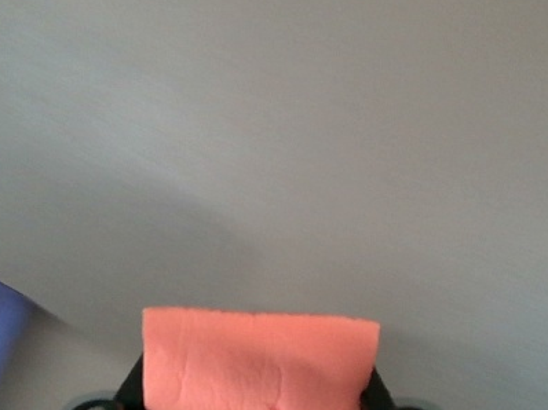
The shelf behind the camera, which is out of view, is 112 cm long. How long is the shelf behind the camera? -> The shelf is 112 cm long.
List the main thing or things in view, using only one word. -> Block
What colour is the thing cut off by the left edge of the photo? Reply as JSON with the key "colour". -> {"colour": "blue"}
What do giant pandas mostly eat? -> Mostly bamboo
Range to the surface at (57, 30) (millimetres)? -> 264 mm
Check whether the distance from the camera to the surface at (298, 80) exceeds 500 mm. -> no
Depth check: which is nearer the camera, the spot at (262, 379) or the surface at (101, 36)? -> the spot at (262, 379)
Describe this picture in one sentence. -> A soft-looking orange-pink piece with black parts on either side sits at the bottom of the view, in front of a plain grey surface, with part of another object at the left edge.
